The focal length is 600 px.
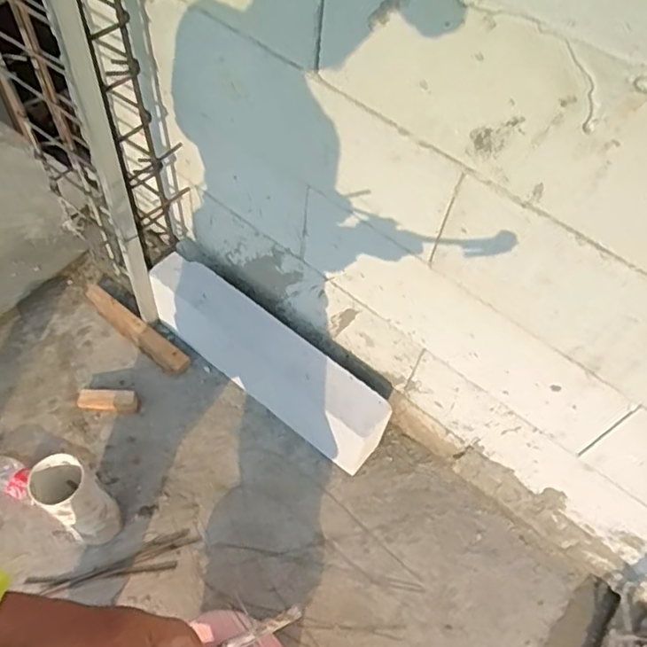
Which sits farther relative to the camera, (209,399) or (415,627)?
(209,399)

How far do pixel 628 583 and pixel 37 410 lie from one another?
1.308m

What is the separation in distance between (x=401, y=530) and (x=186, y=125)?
93.2 cm

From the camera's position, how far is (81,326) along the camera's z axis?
1.515 m

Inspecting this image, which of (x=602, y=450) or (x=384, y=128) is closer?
(x=384, y=128)

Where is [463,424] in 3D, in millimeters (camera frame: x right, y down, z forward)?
(276, 201, 1191)

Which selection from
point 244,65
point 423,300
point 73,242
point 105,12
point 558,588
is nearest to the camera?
point 244,65

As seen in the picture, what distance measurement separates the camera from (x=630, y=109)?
1.923 ft

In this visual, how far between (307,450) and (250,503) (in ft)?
0.558

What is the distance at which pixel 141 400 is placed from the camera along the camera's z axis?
1399 millimetres

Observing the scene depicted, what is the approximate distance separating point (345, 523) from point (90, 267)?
3.049ft

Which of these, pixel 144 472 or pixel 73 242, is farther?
pixel 73 242

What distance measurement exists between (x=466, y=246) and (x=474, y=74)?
25.1 cm

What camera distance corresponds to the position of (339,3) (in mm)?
724

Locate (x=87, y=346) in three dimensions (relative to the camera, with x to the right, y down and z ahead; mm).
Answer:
(-579, 55, 1478)

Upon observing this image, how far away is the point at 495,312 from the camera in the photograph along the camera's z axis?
0.914 m

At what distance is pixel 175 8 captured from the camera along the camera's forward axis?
929 millimetres

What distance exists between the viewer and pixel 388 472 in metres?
1.345

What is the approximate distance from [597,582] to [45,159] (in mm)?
1538

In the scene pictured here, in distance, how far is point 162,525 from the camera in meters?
1.260

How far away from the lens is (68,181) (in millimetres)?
1490

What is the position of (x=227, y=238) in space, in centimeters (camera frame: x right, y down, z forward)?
(-21.4, -18.9, 134.4)

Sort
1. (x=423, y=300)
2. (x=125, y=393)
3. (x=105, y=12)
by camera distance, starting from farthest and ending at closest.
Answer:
(x=125, y=393) → (x=105, y=12) → (x=423, y=300)
